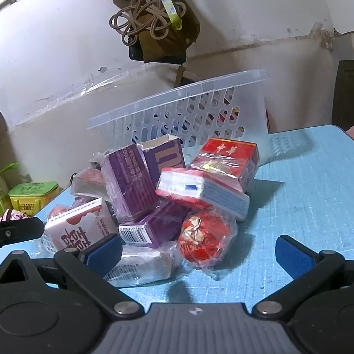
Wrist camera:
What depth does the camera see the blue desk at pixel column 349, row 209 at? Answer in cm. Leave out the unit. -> 19
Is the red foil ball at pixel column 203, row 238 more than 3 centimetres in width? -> Yep
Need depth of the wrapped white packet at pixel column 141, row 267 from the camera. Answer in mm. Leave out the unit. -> 181
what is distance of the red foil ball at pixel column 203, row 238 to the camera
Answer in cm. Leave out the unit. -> 18
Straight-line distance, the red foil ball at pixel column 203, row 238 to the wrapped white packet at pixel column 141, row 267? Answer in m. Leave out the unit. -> 0.06
